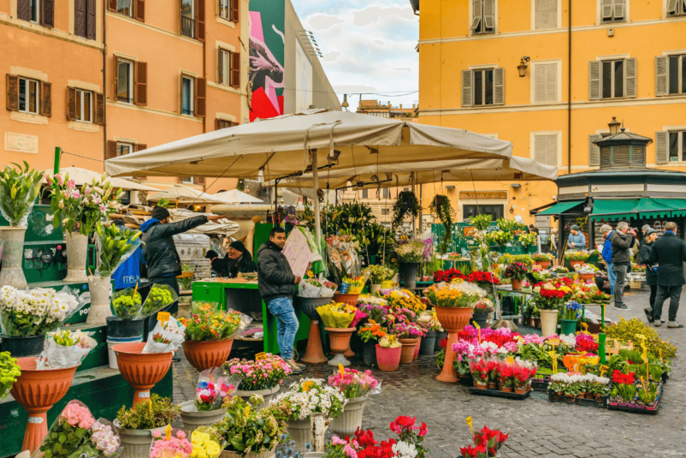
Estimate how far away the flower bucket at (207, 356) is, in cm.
489.3
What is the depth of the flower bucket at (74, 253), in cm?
495.3
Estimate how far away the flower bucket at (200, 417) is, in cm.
411.7
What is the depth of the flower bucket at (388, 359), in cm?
746.5
